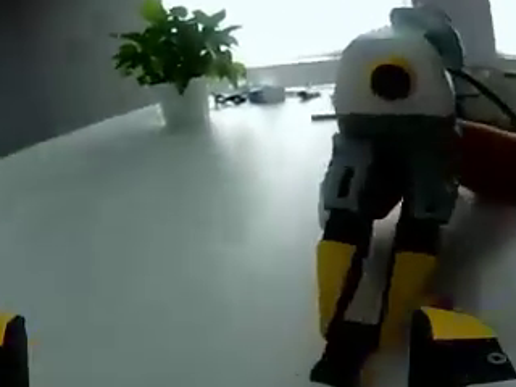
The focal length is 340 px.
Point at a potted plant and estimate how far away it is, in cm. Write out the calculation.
Position in the image: (183, 49)
Edges: (154, 86), (218, 11)
Size in pixels = sqrt((218 - 154)**2 + (86 - 11)**2) = 99 px
Real size ~ 27.1 cm
Distance from the camera = focal length * real size / size in pixels = 340 * 27.1 / 99 = 93.1 cm
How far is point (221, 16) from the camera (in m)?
0.87
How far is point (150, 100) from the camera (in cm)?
251.0
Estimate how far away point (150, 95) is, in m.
2.50
